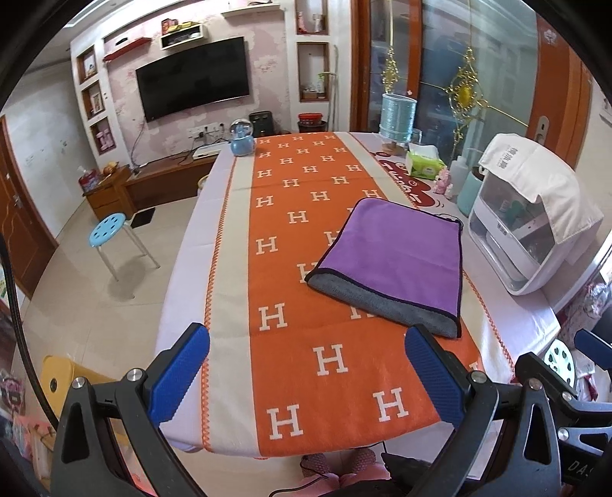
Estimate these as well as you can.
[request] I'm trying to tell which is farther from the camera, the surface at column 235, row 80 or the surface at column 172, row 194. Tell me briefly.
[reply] The surface at column 172, row 194 is the farther one.
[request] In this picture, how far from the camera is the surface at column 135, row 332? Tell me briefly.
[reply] 1.169m, roughly.
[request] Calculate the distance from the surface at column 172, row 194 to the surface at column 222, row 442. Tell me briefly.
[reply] Close to 2.342m.
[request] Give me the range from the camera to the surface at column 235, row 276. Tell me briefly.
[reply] It's 0.446m away.
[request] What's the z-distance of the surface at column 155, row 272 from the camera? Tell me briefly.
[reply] 1.490m.
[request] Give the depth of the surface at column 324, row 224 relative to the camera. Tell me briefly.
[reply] Roughly 0.547m from the viewpoint.
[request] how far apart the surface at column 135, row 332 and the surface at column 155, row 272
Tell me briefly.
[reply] Approximately 0.491m.
